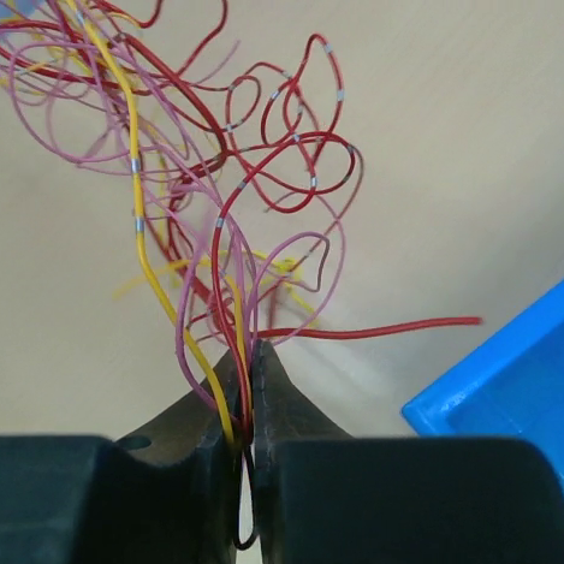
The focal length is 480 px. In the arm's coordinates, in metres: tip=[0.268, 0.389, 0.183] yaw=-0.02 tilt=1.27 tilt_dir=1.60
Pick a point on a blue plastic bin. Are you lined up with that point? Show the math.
Blue plastic bin: at (560, 379)
Spot straight below the gripper: (310, 419)
Offset right in the image: about 0.145 m
Offset up in the image: about 0.015 m
Image right, in the arm's axes = (cos(yaw), sin(yaw)) = (cos(-0.02), sin(-0.02)) = (1.000, -0.020)
Image up, in the arm's axes = (-sin(yaw), cos(yaw)) = (0.020, 1.000)
Move = offset right * image right + offset up * image up = 0.145 * (1.000, -0.020) + 0.015 * (0.020, 1.000) = (0.145, 0.012) m
New position = tip + move = (0.268, 0.389) + (0.145, 0.012) = (0.413, 0.401) m
Length of the move = sqrt(0.145^2 + 0.012^2) = 0.145 m
Lined up (within 0.02 m)? 0.145 >= 0.02, so no
